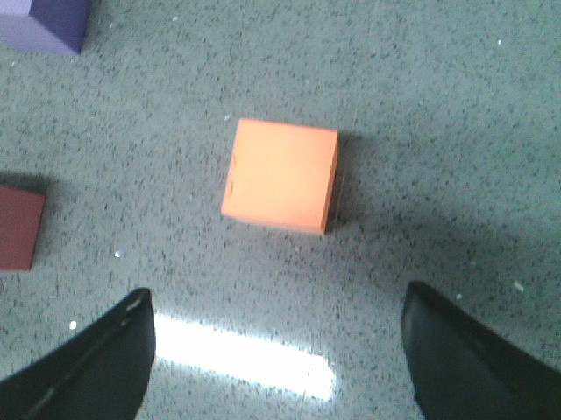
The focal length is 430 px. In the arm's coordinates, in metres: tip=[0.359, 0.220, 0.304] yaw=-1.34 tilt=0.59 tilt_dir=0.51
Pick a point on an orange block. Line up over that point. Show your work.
Orange block: pixel (280, 176)
Where the gripper would land: (337, 299)
Gap right in the image ≈ -0.024 m
Gap up in the image ≈ 0.072 m
Image right, in the arm's axes = (cos(yaw), sin(yaw)) = (cos(-1.34), sin(-1.34)) = (0.229, -0.973)
Image up, in the arm's axes = (-sin(yaw), cos(yaw)) = (0.973, 0.229)
Move = gap right * image right + gap up * image up = -0.024 * (0.229, -0.973) + 0.072 * (0.973, 0.229) = (0.065, 0.040) m
New position = tip + move = (0.359, 0.220) + (0.065, 0.040) = (0.424, 0.260) m
Length of the move = sqrt(0.065^2 + 0.040^2) = 0.076 m
Lined up to begin with (within 0.02 m)? 0.076 >= 0.02, so no
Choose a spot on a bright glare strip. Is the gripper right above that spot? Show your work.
Bright glare strip: pixel (245, 354)
Where the gripper would land: (337, 299)
Gap right in the image ≈ -0.064 m
Gap up in the image ≈ -0.036 m
Image right, in the arm's axes = (cos(yaw), sin(yaw)) = (cos(-1.34), sin(-1.34)) = (0.229, -0.973)
Image up, in the arm's axes = (-sin(yaw), cos(yaw)) = (0.973, 0.229)
Move = gap right * image right + gap up * image up = -0.064 * (0.229, -0.973) + (-0.036) * (0.973, 0.229) = (-0.050, 0.054) m
New position = tip + move = (0.359, 0.220) + (-0.050, 0.054) = (0.309, 0.274) m
Length of the move = sqrt((-0.050)^2 + 0.054^2) = 0.074 m
Lined up (within 0.02 m)? 0.074 >= 0.02, so no
